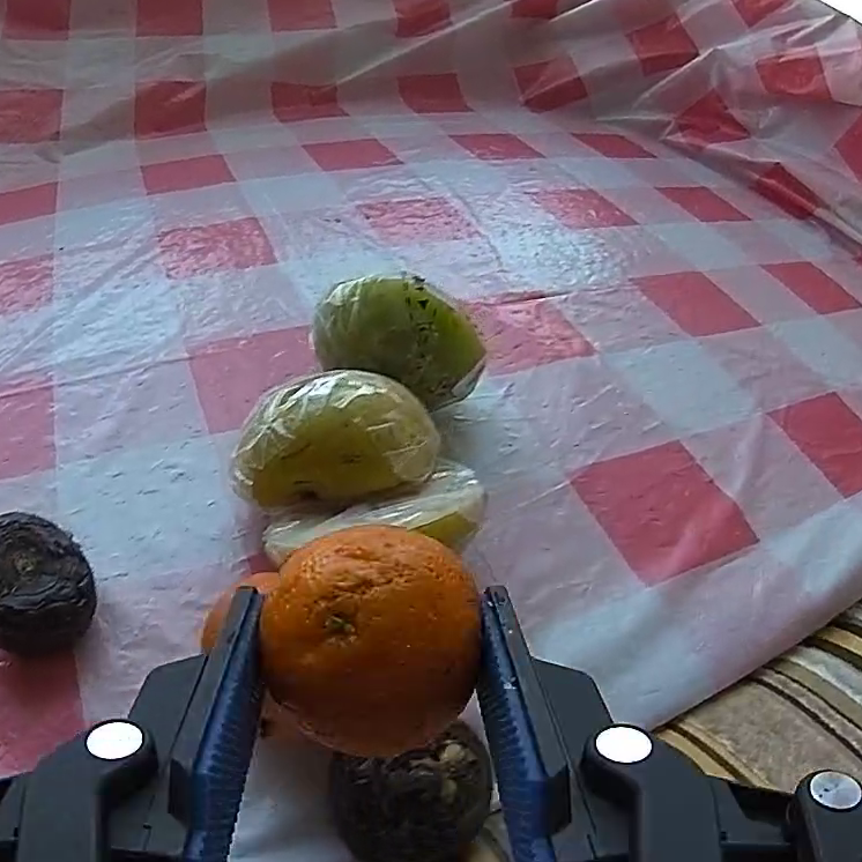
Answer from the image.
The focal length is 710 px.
Query: To place the dark wrinkled fruit near (20, 572) at the bigger orange near (372, 614), which direction across the image would it travel, left or right?
Result: right
Query: With the gripper camera view in mind, would the bigger orange near (372, 614) be wider than 0.59 inches?
Result: Yes.
Query: Toward the dark wrinkled fruit near (20, 572): does the bigger orange near (372, 614) go closer to the camera or farther from the camera?
Result: farther
